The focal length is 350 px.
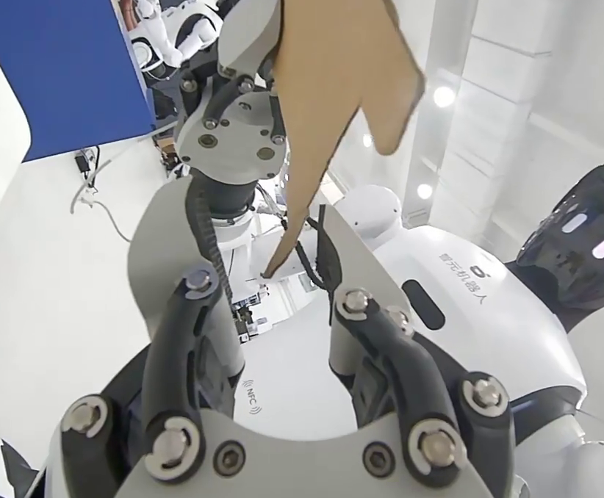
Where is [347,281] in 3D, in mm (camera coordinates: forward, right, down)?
(100, 13, 9)

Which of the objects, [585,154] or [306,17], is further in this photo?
[585,154]

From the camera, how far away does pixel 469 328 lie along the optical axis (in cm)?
38.4

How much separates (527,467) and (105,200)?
133.43 inches

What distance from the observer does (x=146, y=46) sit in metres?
2.111

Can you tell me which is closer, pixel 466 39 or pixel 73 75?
pixel 73 75

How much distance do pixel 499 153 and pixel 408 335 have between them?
5.034 meters

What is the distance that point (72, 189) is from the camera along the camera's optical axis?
2472 millimetres

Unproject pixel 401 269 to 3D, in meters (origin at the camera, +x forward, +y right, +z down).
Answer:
(0.455, 0.128, 0.027)

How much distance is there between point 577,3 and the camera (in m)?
3.062

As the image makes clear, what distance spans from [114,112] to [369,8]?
1.231m

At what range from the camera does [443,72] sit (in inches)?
188.84

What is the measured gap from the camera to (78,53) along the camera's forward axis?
93.5cm

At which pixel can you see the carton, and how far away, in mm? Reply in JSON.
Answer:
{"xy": [331, 59], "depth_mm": 114}

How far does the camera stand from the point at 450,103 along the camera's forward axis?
5.003 metres

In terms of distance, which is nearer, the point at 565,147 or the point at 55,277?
the point at 55,277

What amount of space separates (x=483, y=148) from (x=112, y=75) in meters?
4.677

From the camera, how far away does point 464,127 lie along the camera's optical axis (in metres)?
4.729
